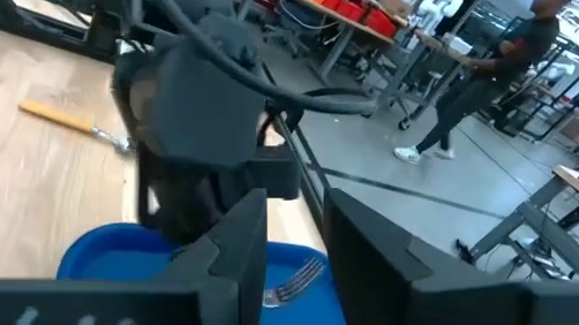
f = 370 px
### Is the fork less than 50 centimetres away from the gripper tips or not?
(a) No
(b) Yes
(b) Yes

